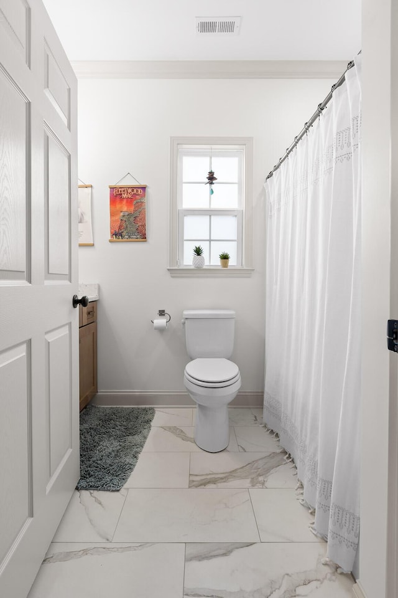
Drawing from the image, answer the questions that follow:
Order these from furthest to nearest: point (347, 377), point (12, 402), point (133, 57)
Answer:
point (133, 57) → point (347, 377) → point (12, 402)

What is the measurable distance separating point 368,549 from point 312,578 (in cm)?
33

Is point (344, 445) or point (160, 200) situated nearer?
point (344, 445)

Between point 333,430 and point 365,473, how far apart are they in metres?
0.34

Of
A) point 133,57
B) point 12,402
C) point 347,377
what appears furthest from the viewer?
point 133,57

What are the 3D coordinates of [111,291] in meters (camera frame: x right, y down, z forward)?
(-0.69, -0.06, 2.45)

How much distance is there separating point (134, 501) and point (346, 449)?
0.96 m

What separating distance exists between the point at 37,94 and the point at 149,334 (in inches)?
68.5

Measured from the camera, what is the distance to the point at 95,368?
242 cm

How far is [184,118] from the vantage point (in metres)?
2.40

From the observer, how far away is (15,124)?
2.88ft

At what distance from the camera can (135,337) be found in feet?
8.07

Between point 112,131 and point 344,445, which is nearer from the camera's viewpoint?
point 344,445

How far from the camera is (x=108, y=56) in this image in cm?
229

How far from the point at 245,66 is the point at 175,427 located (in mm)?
2665

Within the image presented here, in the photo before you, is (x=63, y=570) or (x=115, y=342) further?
(x=115, y=342)

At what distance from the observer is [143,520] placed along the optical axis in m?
1.30

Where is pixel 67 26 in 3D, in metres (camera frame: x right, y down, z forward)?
(-0.85, -1.76, 2.03)

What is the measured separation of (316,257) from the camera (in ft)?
4.68

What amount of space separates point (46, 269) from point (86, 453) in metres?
1.17

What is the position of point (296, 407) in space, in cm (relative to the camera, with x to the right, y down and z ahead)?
(51, 56, 163)

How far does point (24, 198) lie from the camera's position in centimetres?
94

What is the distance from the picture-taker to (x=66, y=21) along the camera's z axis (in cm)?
199
